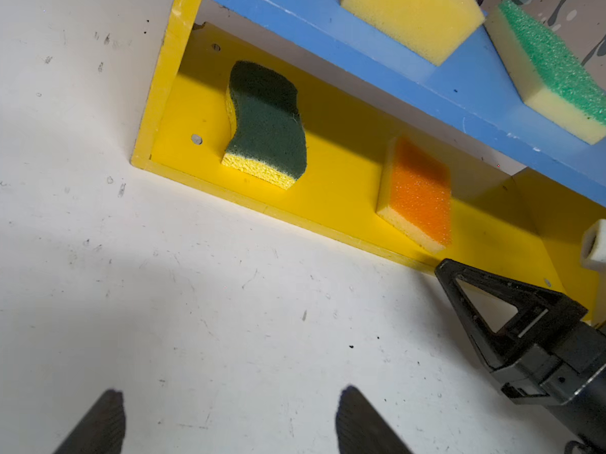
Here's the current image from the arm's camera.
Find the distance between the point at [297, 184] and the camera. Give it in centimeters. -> 30.9 centimeters
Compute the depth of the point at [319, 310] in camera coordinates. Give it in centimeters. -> 27.5 centimeters
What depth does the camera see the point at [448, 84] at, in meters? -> 0.217 meters
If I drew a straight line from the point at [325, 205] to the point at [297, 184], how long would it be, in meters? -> 0.030 meters
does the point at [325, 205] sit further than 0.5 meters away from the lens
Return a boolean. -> false
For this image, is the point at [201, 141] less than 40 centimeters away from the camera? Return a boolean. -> true
